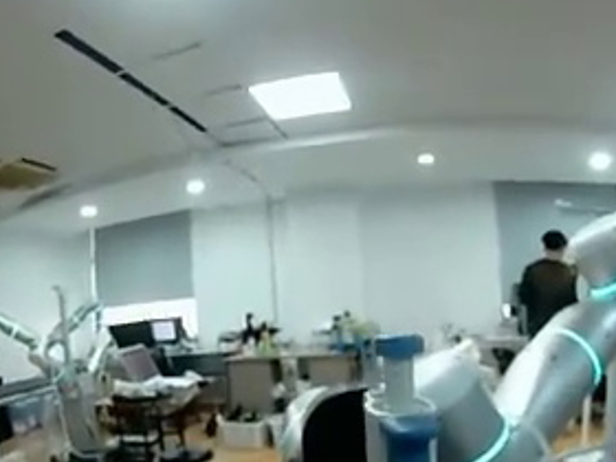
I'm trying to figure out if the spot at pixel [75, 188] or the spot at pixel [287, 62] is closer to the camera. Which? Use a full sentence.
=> For the spot at pixel [75, 188] versus the spot at pixel [287, 62], closer to the camera is the spot at pixel [287, 62].
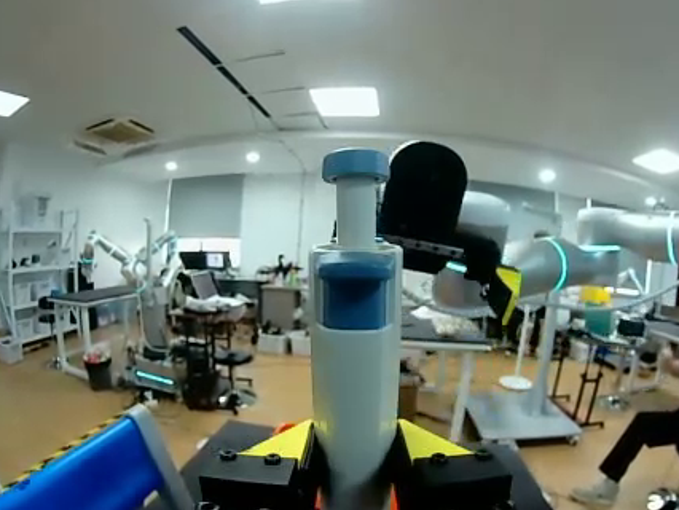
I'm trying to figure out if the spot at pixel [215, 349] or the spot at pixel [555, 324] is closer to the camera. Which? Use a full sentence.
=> For the spot at pixel [215, 349] versus the spot at pixel [555, 324], closer to the camera is the spot at pixel [555, 324].
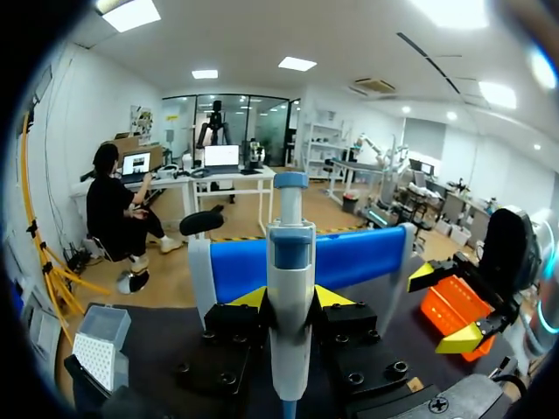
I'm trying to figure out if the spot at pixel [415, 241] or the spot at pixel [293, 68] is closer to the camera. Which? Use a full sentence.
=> For the spot at pixel [415, 241] versus the spot at pixel [293, 68], closer to the camera is the spot at pixel [415, 241].
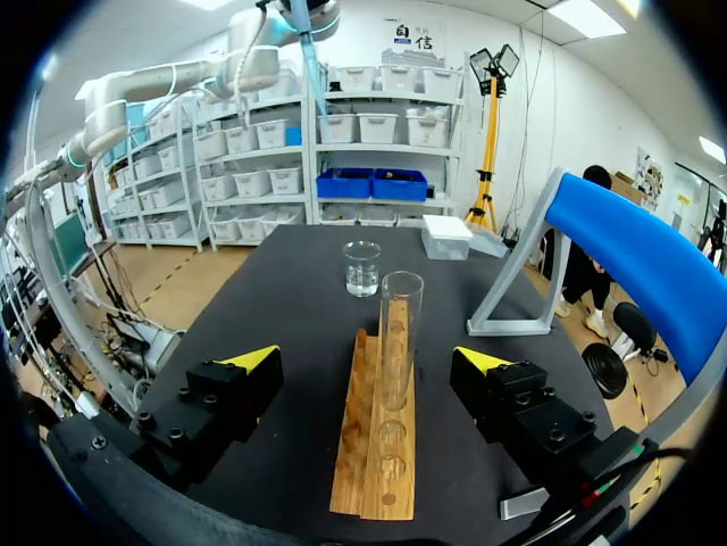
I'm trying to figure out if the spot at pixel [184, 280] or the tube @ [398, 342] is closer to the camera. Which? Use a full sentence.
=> For the spot at pixel [184, 280] versus the tube @ [398, 342], closer to the camera is the tube @ [398, 342].
